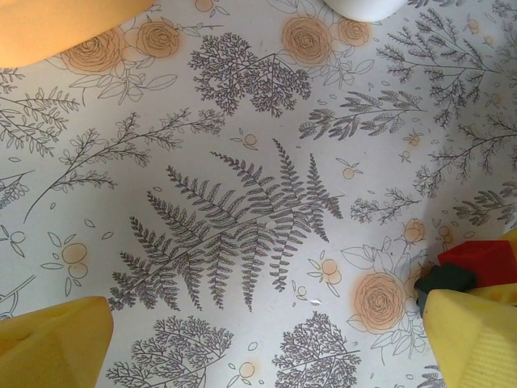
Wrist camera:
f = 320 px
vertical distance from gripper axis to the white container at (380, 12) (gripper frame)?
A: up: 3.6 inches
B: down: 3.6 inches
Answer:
A
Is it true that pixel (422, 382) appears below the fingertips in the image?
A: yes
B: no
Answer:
A
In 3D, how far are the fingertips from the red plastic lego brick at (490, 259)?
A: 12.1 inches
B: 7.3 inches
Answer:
B
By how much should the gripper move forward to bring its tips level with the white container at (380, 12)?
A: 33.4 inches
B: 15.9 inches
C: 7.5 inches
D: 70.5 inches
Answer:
C
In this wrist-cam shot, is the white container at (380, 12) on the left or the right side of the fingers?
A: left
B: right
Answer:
B
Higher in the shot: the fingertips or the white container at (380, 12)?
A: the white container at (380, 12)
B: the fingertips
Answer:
A
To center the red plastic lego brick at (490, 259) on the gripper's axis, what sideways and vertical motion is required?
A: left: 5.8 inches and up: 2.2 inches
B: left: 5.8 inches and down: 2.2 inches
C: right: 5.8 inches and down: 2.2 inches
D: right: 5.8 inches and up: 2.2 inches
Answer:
C
